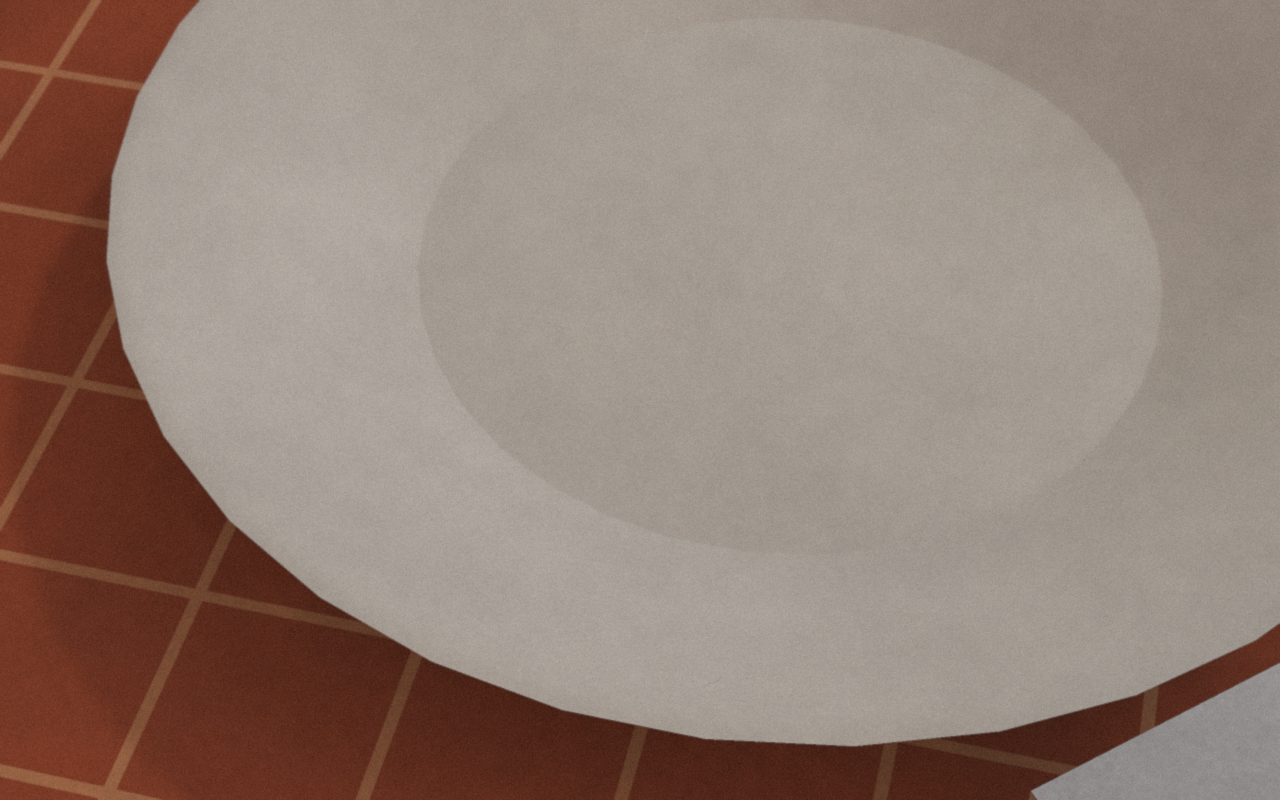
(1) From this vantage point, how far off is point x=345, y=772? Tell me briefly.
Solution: Roughly 0.283 metres from the viewpoint.
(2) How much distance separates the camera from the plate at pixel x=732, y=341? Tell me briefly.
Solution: Estimated at 0.326 metres.
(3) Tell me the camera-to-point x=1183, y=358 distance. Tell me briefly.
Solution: Approximately 0.321 metres.
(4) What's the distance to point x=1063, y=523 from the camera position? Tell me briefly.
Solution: It's about 0.300 metres away.
